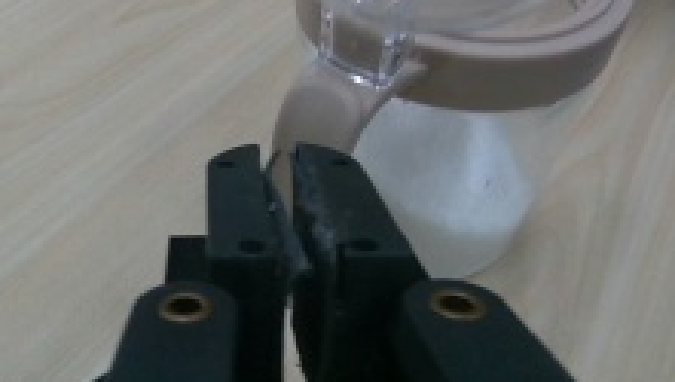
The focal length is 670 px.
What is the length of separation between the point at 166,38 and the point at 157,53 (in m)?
0.012

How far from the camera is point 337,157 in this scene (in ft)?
0.364

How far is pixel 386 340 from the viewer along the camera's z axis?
8.1 cm

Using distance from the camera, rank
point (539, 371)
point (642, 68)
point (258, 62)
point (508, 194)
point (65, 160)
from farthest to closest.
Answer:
point (642, 68), point (258, 62), point (65, 160), point (508, 194), point (539, 371)

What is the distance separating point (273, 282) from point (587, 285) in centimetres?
17.1

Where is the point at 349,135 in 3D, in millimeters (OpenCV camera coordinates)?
(2, -11, 137)

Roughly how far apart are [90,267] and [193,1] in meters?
0.153

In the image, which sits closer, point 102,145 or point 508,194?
point 508,194

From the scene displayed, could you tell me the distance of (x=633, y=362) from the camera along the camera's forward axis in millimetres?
211

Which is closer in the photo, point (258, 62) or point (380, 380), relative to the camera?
point (380, 380)

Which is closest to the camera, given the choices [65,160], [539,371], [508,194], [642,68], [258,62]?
[539,371]

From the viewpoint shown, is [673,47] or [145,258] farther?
[673,47]

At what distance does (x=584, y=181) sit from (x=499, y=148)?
8.7 cm

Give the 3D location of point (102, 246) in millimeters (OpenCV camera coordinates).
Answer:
(-78, 18, 211)

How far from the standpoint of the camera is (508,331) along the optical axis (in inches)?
2.83

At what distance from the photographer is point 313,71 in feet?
0.457

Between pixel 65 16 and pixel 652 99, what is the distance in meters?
0.254

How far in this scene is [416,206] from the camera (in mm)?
197

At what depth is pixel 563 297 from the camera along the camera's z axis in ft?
0.730

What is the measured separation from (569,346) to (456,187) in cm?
6.0

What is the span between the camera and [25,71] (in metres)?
0.259

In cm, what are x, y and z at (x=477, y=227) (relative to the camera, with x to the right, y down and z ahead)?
(4.1, 1.1, 20.9)

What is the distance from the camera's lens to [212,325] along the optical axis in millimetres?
69
